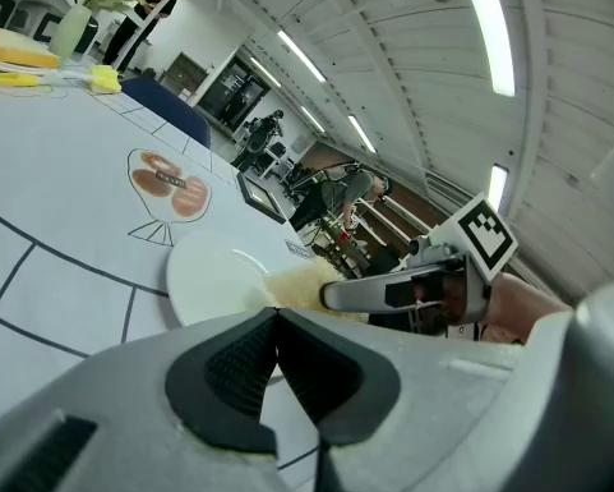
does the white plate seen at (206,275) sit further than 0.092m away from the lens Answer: Yep.
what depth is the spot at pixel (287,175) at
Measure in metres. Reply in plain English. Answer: Its depth is about 3.81m.
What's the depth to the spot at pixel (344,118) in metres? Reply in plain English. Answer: Estimated at 3.78m.
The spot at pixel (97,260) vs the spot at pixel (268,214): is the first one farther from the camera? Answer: Nope.
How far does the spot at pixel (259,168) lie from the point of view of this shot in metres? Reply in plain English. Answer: Maybe 3.84m.
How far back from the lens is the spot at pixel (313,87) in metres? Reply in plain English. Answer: 3.40m from the camera.
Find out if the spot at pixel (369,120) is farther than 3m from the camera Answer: Yep.
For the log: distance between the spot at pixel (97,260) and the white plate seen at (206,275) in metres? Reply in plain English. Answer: 0.09m or so.
